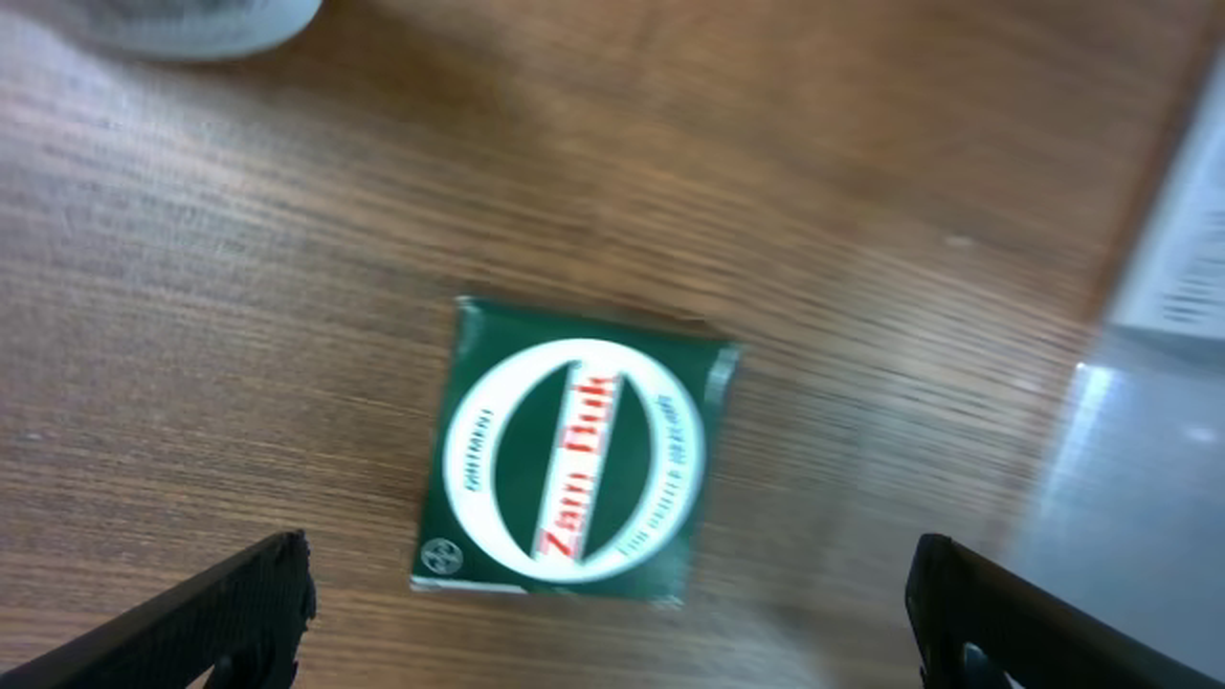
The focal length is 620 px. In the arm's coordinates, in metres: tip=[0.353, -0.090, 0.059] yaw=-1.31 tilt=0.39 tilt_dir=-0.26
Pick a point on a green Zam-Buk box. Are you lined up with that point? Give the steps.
Green Zam-Buk box: at (580, 412)
Spot straight below the gripper: (568, 472)
Offset right in the picture ≈ 0.003 m
Offset up in the picture ≈ 0.014 m
Picture right, in the arm's axes = (cos(yaw), sin(yaw)) = (cos(-1.31), sin(-1.31)) = (0.258, -0.966)
Picture up, in the arm's axes = (-sin(yaw), cos(yaw)) = (0.966, 0.258)
Move = offset right × picture right + offset up × picture up = 0.003 × (0.258, -0.966) + 0.014 × (0.966, 0.258) = (0.014, 0.001) m
Target = tip + move = (0.353, -0.090) + (0.014, 0.001) = (0.367, -0.089) m
Distance to move = √(0.014² + 0.001²) = 0.014 m
Lined up (within 0.02 m)? 0.014 < 0.02, so yes
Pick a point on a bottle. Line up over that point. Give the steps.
Bottle: at (163, 29)
Spot straight below the gripper: (568, 472)
Offset right in the picture ≈ -0.085 m
Offset up in the picture ≈ 0.095 m
Picture right, in the arm's axes = (cos(yaw), sin(yaw)) = (cos(-1.31), sin(-1.31)) = (0.258, -0.966)
Picture up, in the arm's axes = (-sin(yaw), cos(yaw)) = (0.966, 0.258)
Move = offset right × picture right + offset up × picture up = -0.085 × (0.258, -0.966) + 0.095 × (0.966, 0.258) = (0.070, 0.107) m
Target = tip + move = (0.353, -0.090) + (0.070, 0.107) = (0.423, 0.017) m
Distance to move = √(0.070² + 0.107²) = 0.128 m
Lined up already (within 0.02 m)? 0.128 ≥ 0.02, so no
